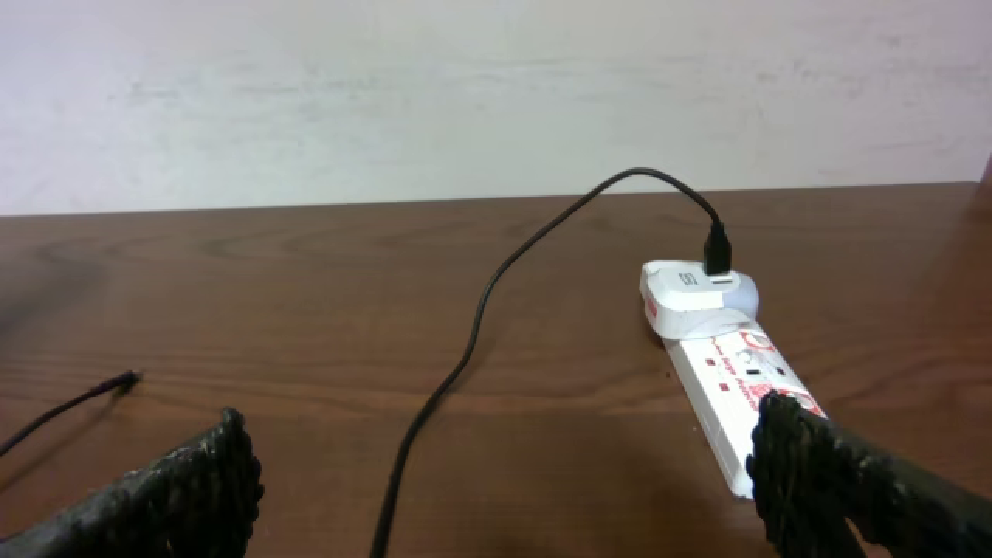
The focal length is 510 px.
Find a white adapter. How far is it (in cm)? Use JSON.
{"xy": [701, 309], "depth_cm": 32.0}
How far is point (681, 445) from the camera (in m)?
0.29
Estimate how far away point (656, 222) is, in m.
0.54
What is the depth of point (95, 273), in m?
0.51
